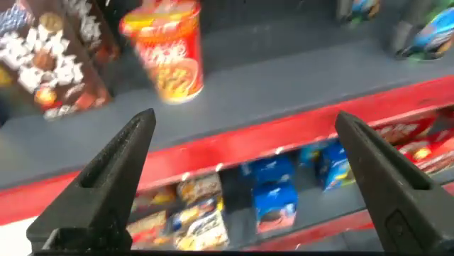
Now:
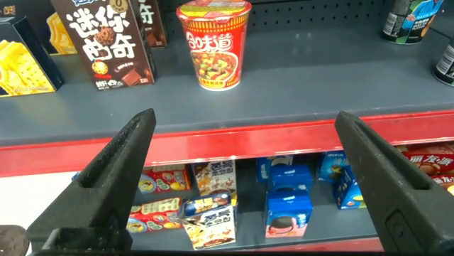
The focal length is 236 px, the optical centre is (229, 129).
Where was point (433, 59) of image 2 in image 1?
[387, 35]
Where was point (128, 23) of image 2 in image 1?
[69, 41]
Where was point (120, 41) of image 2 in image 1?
[64, 63]
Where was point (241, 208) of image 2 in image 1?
[229, 208]
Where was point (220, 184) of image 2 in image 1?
[204, 188]
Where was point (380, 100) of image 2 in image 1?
[345, 84]
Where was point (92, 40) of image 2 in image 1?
[29, 66]
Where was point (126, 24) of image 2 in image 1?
[66, 43]
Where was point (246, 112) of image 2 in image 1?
[215, 119]
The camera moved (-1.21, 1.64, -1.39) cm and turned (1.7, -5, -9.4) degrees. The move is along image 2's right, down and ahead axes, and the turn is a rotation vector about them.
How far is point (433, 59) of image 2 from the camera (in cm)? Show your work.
Same point in image 1: (387, 35)
Lens distortion: small
Without the rotation = (387, 35) rotated by (-1.7, 5, 9.4) degrees = (431, 67)
Parallax in y = 67 - 59 = 8 px, too small to triangulate
Depth by eye ≈ 39.4 cm
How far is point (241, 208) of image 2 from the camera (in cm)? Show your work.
Same point in image 1: (229, 208)
Lens distortion: small
Without the rotation = (229, 208) rotated by (-1.7, 5, 9.4) degrees = (236, 217)
Parallax in y = 217 - 208 = 9 px, too small to triangulate
Depth by eye ≈ 57.9 cm
